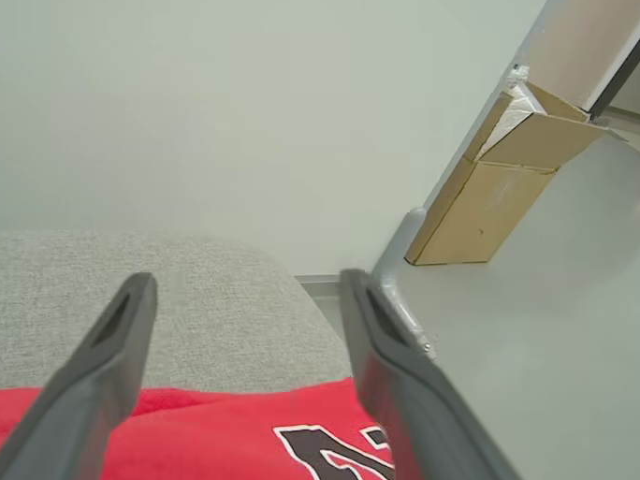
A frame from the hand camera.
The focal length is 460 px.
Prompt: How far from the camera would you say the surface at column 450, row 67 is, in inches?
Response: 28.1 inches

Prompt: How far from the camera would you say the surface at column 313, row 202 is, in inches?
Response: 29.8 inches

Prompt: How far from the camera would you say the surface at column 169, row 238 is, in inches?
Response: 14.3 inches

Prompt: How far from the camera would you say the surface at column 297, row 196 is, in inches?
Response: 28.8 inches

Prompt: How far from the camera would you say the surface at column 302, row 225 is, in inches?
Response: 30.7 inches

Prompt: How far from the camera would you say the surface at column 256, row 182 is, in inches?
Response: 26.6 inches

